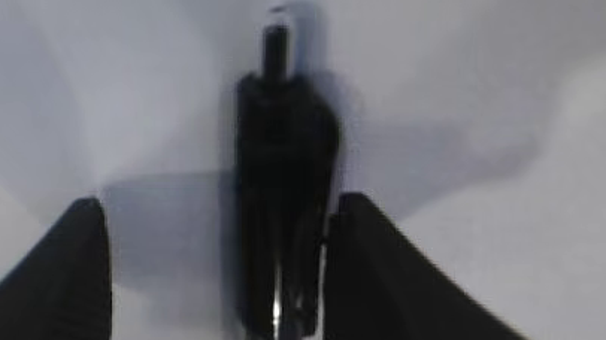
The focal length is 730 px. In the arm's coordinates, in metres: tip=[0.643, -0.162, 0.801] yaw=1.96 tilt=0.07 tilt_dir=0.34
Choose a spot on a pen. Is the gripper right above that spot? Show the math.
Pen: pixel (285, 136)
Where the gripper would land: (213, 214)
Error right in the image: about 0.011 m
Error up in the image: about 0.019 m
Image right, in the arm's axes = (cos(yaw), sin(yaw)) = (cos(1.96), sin(1.96)) = (-0.379, 0.925)
Image up, in the arm's axes = (-sin(yaw), cos(yaw)) = (-0.925, -0.379)
Move = error right * image right + error up * image up = 0.011 * (-0.379, 0.925) + 0.019 * (-0.925, -0.379) = (-0.022, 0.003) m
New position = tip + move = (0.643, -0.162) + (-0.022, 0.003) = (0.621, -0.159) m
Length of the move = sqrt((-0.022)^2 + 0.003^2) = 0.022 m
Lined up (within 0.02 m)? 0.022 >= 0.02, so no
